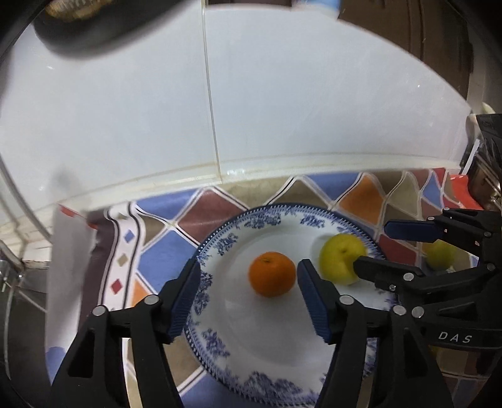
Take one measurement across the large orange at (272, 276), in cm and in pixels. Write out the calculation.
True size: about 4.0 cm
Edges: (272, 251), (272, 297)
Apparent size = 297 - 251 = 46 px
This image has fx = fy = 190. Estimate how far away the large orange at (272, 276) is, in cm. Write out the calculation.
Distance from the camera = focal length * true size / apparent size = 190 * 4.0 / 46 = 16.5 cm
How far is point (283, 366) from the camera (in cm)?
11.9
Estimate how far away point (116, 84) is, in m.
0.129
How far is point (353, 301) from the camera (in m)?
0.072
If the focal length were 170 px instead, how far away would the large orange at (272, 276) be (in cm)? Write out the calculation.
Distance from the camera = focal length * true size / apparent size = 170 * 4.0 / 46 = 14.8 cm
